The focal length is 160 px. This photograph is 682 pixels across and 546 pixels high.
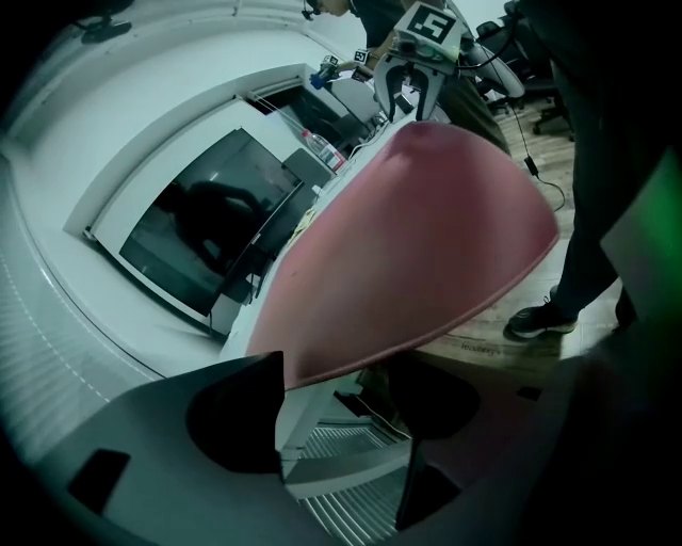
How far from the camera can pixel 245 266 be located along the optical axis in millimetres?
578

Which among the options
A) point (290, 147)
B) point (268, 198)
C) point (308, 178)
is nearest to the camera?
point (268, 198)

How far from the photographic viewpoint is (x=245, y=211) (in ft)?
1.612

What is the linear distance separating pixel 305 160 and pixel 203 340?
1044 mm

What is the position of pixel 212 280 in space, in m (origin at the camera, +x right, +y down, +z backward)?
(-0.415, 0.025, -0.437)

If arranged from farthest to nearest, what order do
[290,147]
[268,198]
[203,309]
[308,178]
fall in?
[290,147]
[308,178]
[268,198]
[203,309]

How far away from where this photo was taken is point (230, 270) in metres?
0.474

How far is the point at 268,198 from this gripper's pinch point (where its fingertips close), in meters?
0.607

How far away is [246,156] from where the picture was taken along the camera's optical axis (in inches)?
18.47

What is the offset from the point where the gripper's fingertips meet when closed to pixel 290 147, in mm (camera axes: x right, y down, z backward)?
(-355, -911, -793)

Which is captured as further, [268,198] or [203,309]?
[268,198]

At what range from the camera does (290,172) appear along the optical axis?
1.898 feet

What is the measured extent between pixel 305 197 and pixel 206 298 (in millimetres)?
613

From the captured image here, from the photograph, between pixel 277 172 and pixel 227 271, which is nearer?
pixel 227 271

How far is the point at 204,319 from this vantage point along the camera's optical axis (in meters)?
0.628

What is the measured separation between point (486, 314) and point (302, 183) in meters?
1.022

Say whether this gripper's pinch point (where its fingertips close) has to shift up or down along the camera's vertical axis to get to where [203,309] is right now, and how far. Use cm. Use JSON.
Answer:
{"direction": "down", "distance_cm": 6.5}

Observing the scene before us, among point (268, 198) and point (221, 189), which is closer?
point (221, 189)

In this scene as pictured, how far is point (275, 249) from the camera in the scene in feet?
2.153

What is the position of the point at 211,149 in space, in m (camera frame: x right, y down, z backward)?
(-0.461, -0.439, -0.390)

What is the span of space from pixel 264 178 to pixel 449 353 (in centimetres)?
110.0

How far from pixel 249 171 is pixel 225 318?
672 mm

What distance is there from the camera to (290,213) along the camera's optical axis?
0.699 meters

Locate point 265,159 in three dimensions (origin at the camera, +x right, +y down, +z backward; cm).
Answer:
(-29.3, -44.3, -51.3)

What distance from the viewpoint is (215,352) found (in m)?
0.555

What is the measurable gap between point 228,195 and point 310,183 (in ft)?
1.426
